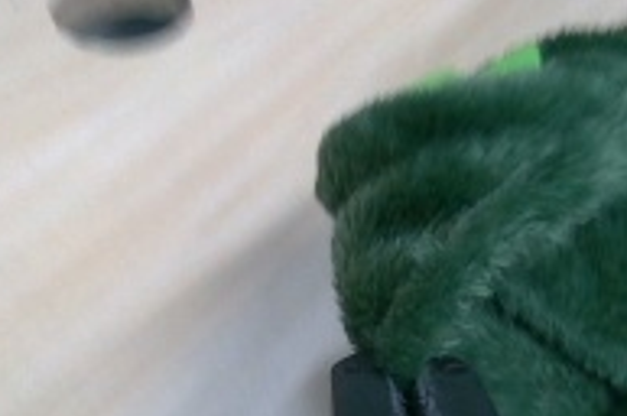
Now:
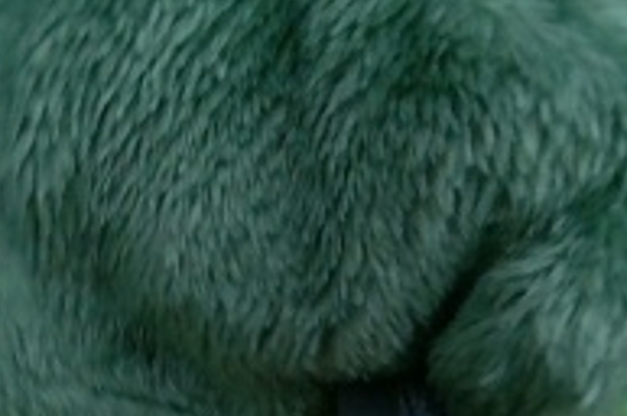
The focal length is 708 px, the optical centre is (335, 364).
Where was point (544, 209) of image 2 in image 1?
moved
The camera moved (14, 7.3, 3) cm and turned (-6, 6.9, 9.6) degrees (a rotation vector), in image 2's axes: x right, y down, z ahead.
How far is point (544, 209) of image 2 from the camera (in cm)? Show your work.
Same point in image 1: it moved, so can't triangulate
Depth ≈ 7.2 cm
